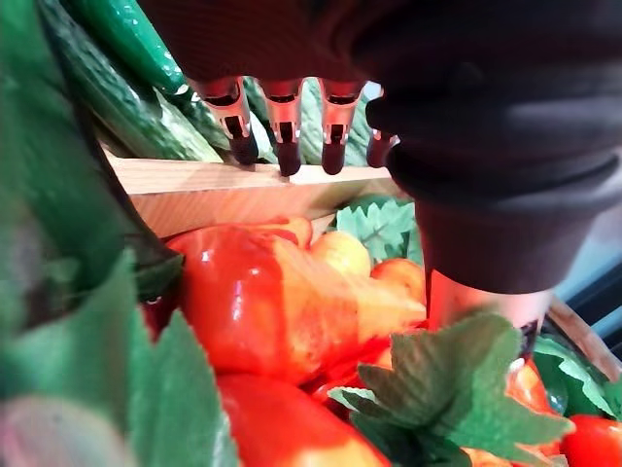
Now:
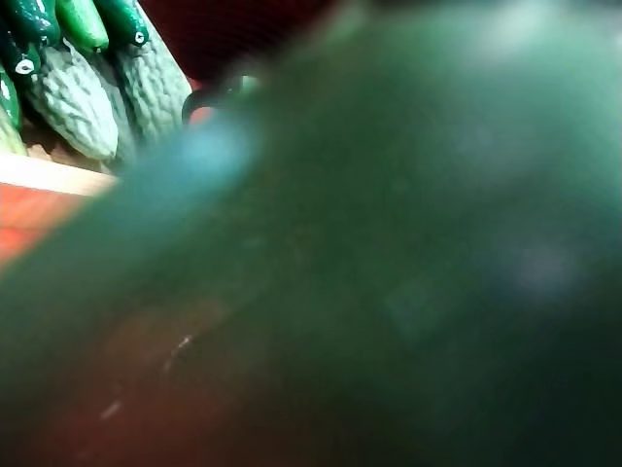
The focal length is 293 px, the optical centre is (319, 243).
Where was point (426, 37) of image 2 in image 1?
out of view
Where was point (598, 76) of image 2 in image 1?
out of view
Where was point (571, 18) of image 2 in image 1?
out of view
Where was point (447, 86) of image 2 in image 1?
out of view
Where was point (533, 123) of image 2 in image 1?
out of view
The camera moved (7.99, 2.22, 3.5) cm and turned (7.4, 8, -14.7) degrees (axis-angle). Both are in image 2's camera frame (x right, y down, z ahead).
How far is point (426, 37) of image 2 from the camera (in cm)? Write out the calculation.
Same point in image 1: out of view, so can't triangulate
Depth ~ 6.3 cm
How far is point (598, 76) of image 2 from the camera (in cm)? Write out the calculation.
Same point in image 1: out of view, so can't triangulate
Depth ~ 5.5 cm
